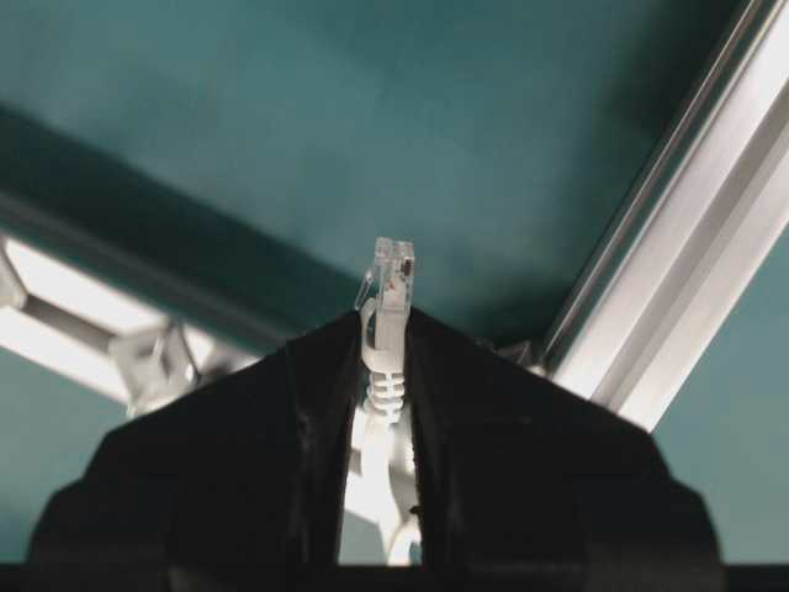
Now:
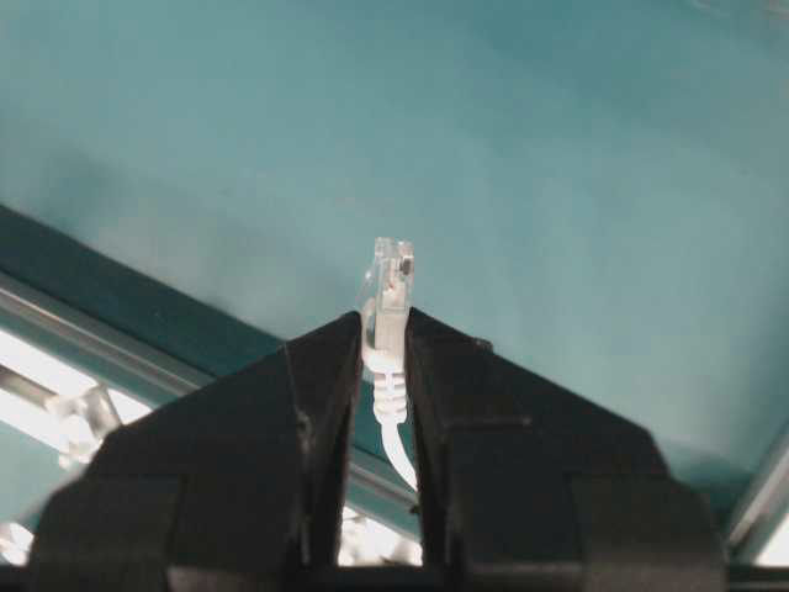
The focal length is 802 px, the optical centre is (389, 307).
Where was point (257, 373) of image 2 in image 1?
on the gripper
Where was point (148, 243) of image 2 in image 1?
out of view
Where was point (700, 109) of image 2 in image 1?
out of view
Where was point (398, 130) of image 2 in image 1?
out of view
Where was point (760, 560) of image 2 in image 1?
[569, 351]
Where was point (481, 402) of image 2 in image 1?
on the gripper
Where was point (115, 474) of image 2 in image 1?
on the gripper
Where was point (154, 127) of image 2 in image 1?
out of view
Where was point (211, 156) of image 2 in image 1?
out of view
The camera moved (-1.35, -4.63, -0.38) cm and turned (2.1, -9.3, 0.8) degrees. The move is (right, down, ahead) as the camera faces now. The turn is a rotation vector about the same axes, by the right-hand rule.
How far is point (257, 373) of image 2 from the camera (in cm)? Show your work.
Same point in image 1: it moves with the camera, so can't triangulate
Estimated depth ≈ 10.7 cm
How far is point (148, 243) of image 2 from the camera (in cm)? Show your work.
Same point in image 1: out of view, so can't triangulate
Estimated depth ≈ 25.2 cm
